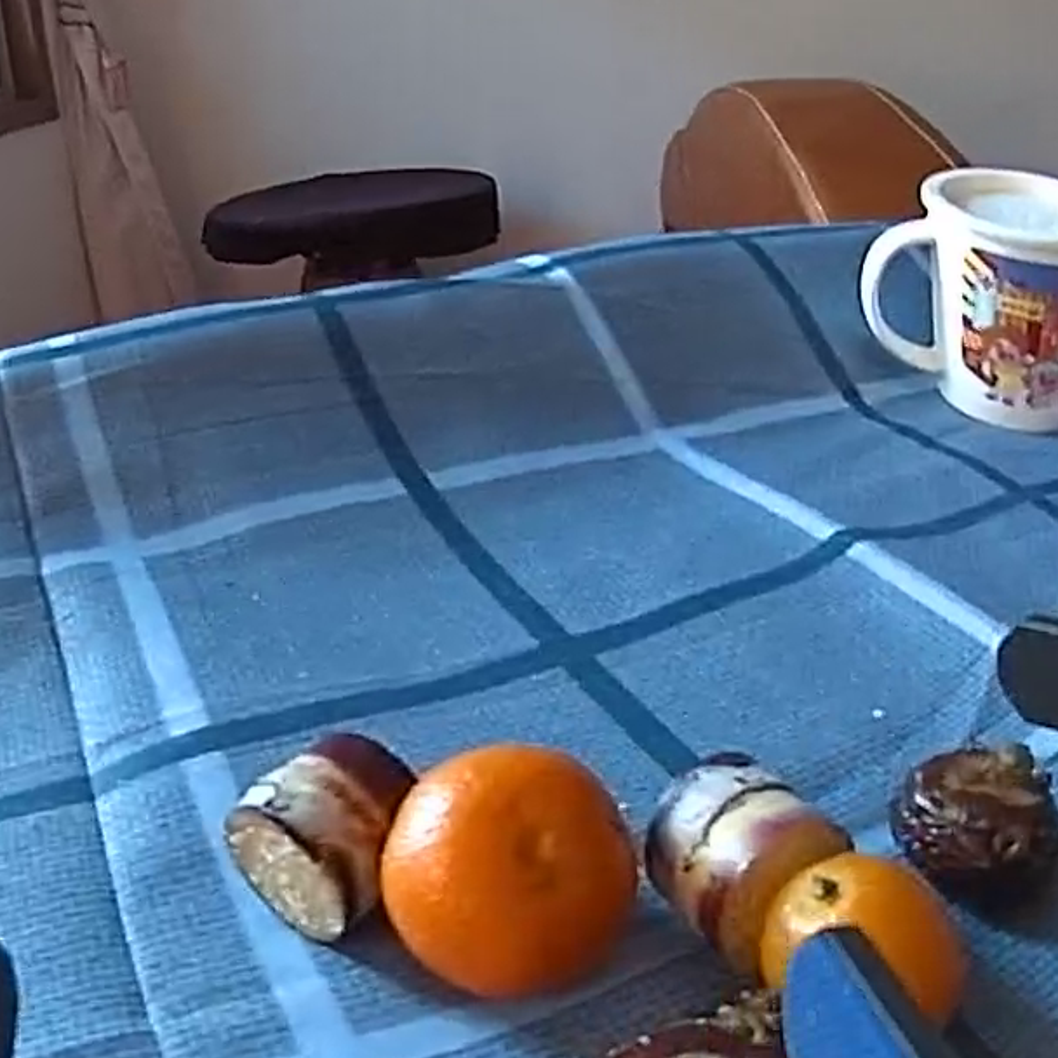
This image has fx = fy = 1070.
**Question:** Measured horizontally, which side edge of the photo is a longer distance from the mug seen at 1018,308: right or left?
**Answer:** Left.

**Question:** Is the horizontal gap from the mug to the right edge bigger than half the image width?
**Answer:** No.

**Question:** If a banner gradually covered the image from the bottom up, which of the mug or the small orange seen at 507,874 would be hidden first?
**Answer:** The small orange.

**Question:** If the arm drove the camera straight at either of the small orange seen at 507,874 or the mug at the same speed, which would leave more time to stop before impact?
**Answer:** The mug.

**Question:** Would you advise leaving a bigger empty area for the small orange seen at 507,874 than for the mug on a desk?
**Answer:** No.

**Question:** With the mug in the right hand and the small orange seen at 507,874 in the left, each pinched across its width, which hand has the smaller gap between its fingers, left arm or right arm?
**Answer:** Left arm.

